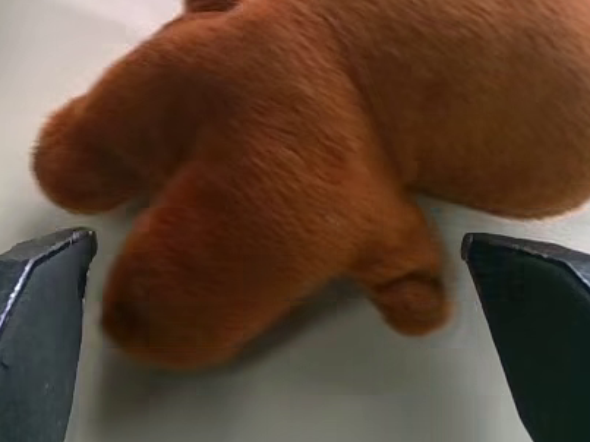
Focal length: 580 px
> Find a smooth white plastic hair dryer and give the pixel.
I'd need a view that shows the smooth white plastic hair dryer, and this one doesn't.
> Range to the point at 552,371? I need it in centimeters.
The camera is separated from the point at 552,371 by 8.4 centimeters.
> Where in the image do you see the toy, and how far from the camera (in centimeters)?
359,111, 9.2 centimeters
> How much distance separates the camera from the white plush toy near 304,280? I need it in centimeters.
This photo doesn't show any white plush toy.
